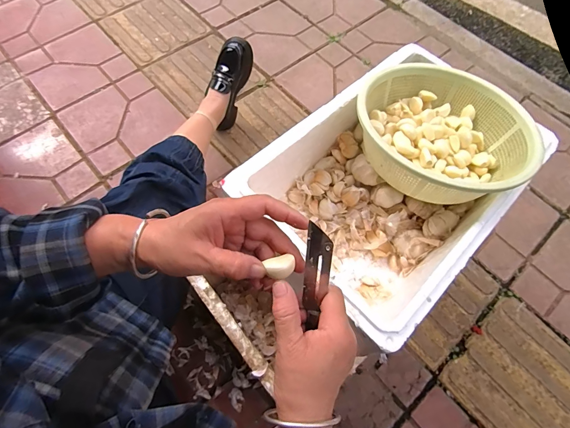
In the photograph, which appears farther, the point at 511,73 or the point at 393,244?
the point at 511,73

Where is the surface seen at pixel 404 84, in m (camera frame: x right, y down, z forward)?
(0.199, -0.217, 0.547)

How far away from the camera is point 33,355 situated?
26.7cm

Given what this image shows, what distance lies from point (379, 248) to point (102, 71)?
1093mm

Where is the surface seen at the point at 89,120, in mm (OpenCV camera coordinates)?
(-599, -287, 1001)

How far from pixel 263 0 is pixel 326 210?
1.071 m

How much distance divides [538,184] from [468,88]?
621 millimetres

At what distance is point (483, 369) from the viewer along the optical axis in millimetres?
739

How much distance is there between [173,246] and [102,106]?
976mm

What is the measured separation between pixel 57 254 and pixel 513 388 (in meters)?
0.908

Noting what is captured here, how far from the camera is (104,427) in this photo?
247 millimetres

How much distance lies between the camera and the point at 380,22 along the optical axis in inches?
48.02

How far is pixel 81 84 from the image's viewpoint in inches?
42.29

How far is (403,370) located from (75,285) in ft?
2.288

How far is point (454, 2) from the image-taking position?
1.378 meters

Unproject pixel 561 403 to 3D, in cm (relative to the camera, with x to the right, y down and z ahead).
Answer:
(61.1, 41.9, 72.3)

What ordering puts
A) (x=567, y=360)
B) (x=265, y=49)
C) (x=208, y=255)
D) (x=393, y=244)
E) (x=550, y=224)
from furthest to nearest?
1. (x=265, y=49)
2. (x=550, y=224)
3. (x=567, y=360)
4. (x=393, y=244)
5. (x=208, y=255)

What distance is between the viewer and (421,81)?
0.546 m

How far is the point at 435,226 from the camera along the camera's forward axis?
0.506 m

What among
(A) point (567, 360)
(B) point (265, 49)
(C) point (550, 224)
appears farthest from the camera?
(B) point (265, 49)

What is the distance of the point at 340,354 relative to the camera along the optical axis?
0.262 meters

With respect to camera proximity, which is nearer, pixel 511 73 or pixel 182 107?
pixel 182 107

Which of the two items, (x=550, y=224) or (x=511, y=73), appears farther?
(x=511, y=73)
